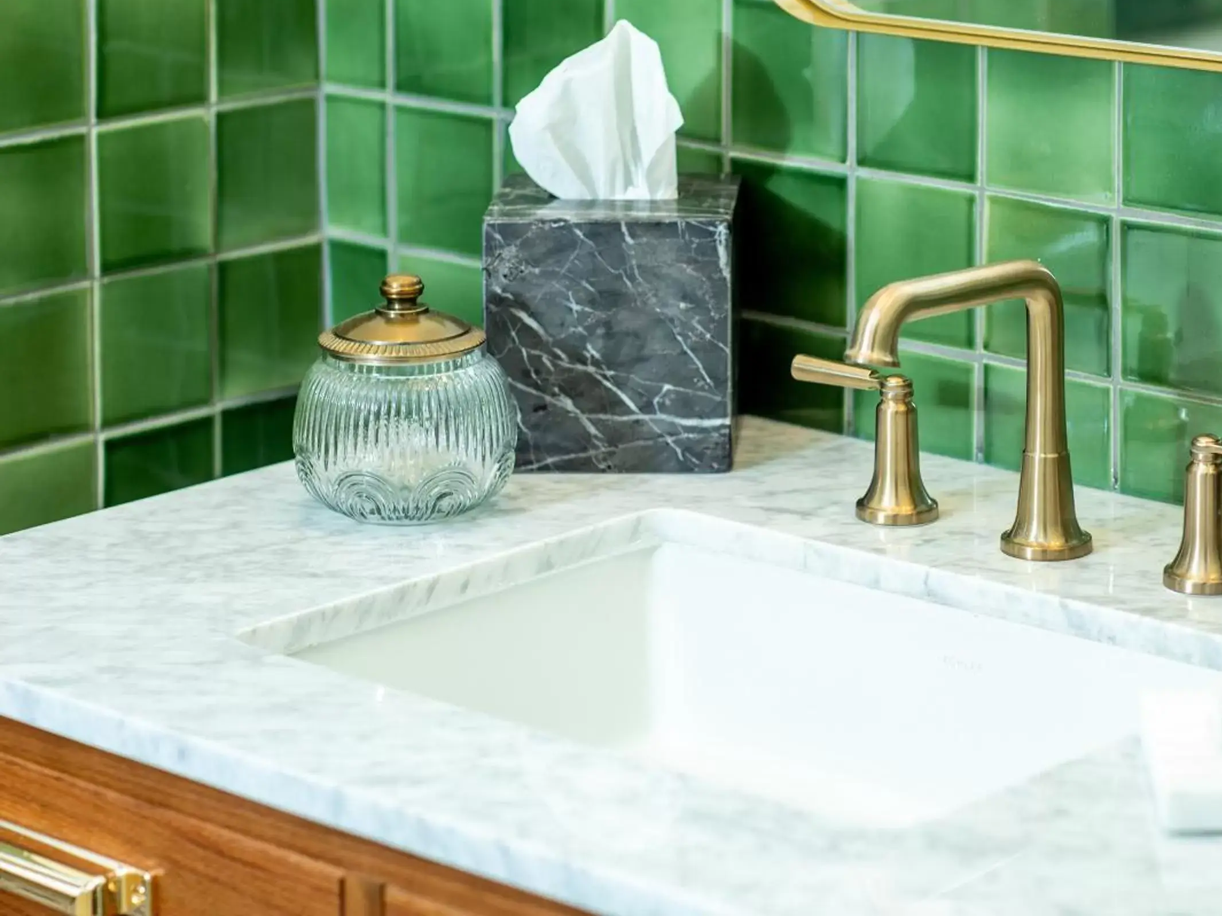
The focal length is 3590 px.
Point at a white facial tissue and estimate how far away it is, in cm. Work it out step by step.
Location: (601, 122)
Edges: (549, 193), (656, 42)
Span in pixels = sqrt((656 - 549)**2 + (193 - 42)**2) = 185 px
True span ~ 9.3 cm
Distance from the camera = focal length * true span / span in pixels = 3590 * 9.3 / 185 = 180.5 cm
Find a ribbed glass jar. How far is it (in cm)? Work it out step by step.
Location: (405, 437)
Edges: (293, 443), (516, 430)
Span in pixels = sqrt((516 - 293)**2 + (443 - 430)**2) = 223 px
True span ~ 10.7 cm
Distance from the camera = focal length * true span / span in pixels = 3590 * 10.7 / 223 = 172.3 cm
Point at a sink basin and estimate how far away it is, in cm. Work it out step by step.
Location: (769, 676)
Edges: (295, 655), (1217, 682)
Span in pixels = sqrt((1217 - 295)**2 + (682 - 655)**2) = 922 px
True span ~ 43.8 cm
Distance from the camera = focal length * true span / span in pixels = 3590 * 43.8 / 922 = 170.5 cm
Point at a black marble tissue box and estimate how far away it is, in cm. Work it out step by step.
Location: (615, 327)
Edges: (580, 200), (652, 471)
Span in pixels = sqrt((652 - 580)**2 + (471 - 200)**2) = 280 px
True span ~ 13.9 cm
Distance from the camera = focal length * true span / span in pixels = 3590 * 13.9 / 280 = 178.2 cm
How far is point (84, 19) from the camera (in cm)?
184.5
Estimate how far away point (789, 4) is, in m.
1.81
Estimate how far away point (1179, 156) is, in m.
1.72
